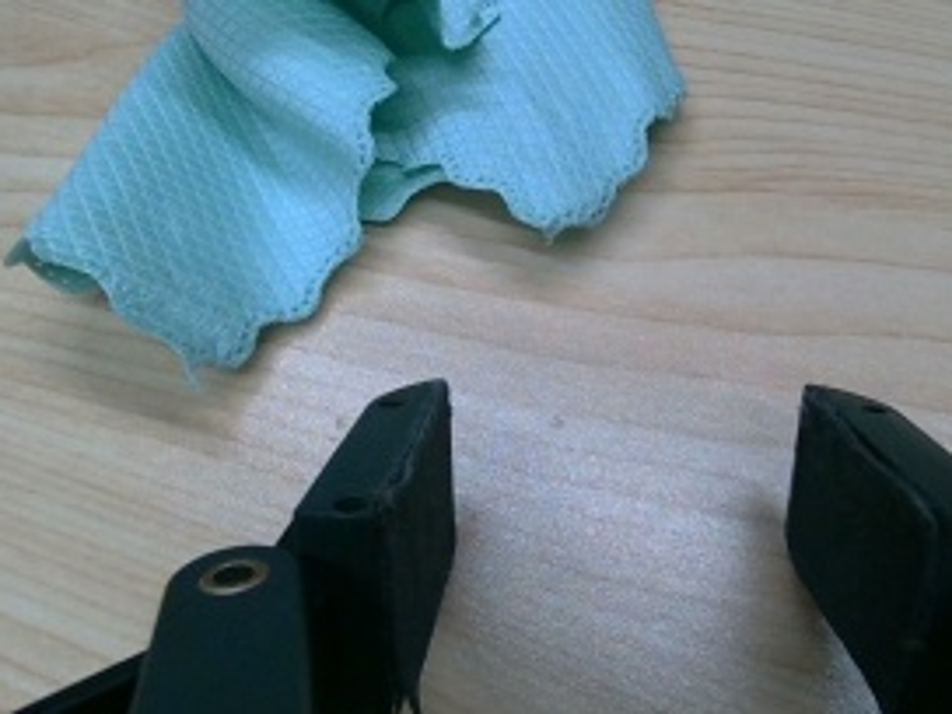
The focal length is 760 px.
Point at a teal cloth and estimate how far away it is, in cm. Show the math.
Position in the image: (309, 106)
Edges: (64, 183), (621, 183)
Size in pixels = 621 − 64 = 557 px
Actual size ≈ 8.7 cm
Distance from the camera = focal length × actual size ÷ size in pixels = 760 × 8.7 ÷ 557 = 11.9 cm
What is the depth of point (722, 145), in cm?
14.9
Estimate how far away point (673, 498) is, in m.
0.111
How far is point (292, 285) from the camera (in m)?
0.128
